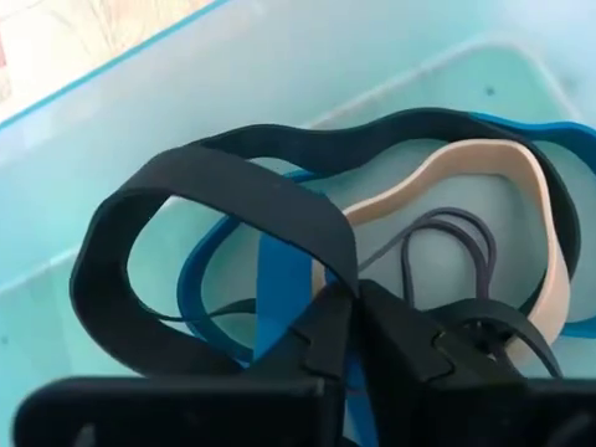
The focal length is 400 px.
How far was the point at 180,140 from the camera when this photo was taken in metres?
0.15

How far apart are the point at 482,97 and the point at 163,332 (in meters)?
0.13

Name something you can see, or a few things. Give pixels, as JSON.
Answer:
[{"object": "tan band", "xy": [483, 158]}, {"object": "black band", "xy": [222, 198]}]

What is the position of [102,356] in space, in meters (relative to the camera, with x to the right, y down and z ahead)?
(-0.071, 0.048, 0.148)

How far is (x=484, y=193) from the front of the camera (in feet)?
0.43

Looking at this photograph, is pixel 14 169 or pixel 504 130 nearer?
pixel 504 130

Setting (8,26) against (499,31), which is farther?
(8,26)

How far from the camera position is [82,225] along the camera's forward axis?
6.13 inches

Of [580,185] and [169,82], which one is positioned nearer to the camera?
[580,185]

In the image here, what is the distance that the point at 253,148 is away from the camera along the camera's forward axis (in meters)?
0.13

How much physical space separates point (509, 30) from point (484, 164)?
5.1cm

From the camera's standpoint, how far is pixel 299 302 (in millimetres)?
104

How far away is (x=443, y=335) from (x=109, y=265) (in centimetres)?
9.8

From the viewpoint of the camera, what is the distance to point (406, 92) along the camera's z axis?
0.459ft

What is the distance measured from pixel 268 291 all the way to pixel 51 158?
4.51 inches

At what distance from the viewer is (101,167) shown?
0.516 ft

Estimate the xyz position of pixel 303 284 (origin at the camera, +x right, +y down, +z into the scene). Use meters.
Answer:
(0.002, 0.016, 0.104)

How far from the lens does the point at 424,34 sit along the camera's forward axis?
0.14m
